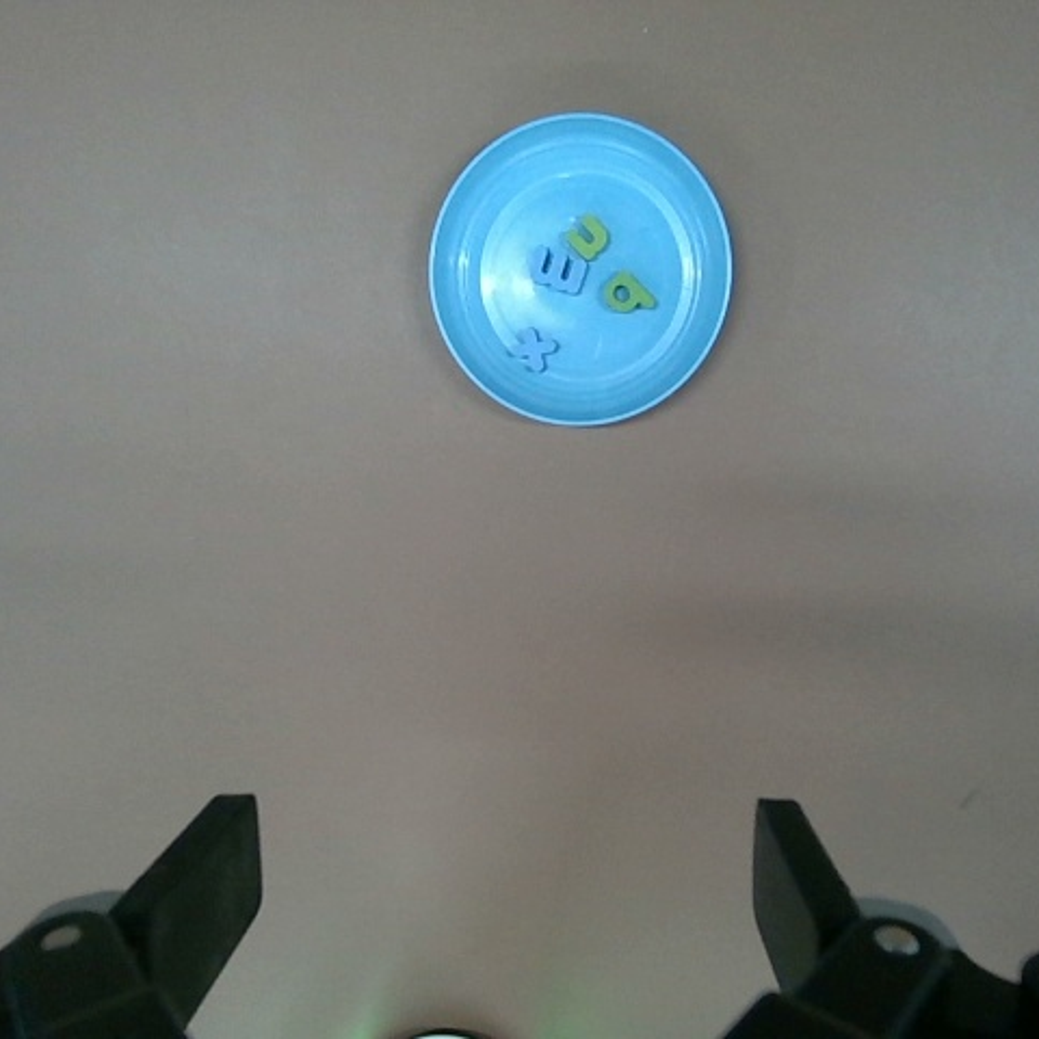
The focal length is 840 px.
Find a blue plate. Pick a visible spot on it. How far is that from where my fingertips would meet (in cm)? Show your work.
Where the fingertips would meet: pixel (506, 846), depth ≈ 16.4 cm
Blue plate: pixel (579, 239), depth ≈ 56.3 cm
Ahead = object depth - fingertip depth = 56.3 - 16.4 = 39.9 cm
Right of the fingertips ≈ 2.4 cm
Down from the fingertips ≈ -25.7 cm
Straight-line distance = √(ahead² + right² + down²) = √(39.9² + 2.4² + (-25.7)²) = 47.5 cm
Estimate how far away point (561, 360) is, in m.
0.582
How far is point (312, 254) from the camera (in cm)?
58.0
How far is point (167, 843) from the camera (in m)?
0.667
